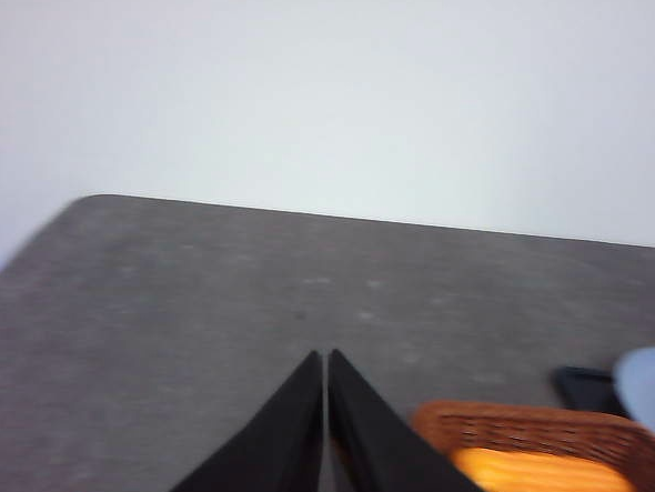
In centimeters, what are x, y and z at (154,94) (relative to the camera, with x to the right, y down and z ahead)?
(-25.2, -22.1, 73.9)

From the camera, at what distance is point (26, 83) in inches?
28.60

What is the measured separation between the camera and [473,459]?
0.35m

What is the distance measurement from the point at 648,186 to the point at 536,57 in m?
0.30

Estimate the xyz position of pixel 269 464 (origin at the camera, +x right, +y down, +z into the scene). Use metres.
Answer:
(-0.009, 0.033, 0.077)

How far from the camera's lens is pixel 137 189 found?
808 mm

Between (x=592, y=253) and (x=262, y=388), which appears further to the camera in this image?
(x=592, y=253)

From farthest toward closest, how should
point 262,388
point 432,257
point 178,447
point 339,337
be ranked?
point 432,257 → point 339,337 → point 262,388 → point 178,447

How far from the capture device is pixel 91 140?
2.522ft

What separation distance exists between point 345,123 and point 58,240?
43.2 centimetres

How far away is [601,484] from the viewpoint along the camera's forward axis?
1.180 ft

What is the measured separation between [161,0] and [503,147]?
540 mm

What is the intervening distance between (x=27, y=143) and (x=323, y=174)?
1.478 feet

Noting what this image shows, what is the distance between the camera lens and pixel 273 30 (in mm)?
701

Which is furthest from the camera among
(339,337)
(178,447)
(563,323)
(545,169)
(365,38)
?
(545,169)

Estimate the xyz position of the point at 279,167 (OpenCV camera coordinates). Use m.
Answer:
(-0.076, -0.125, 0.797)

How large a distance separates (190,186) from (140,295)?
0.899 feet

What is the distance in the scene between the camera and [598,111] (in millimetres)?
767

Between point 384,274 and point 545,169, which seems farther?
point 545,169

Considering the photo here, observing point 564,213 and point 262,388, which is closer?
point 262,388

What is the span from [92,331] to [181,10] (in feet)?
1.45

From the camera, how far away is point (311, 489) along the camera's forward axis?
0.10 m

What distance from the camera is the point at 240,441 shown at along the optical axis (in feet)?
0.28
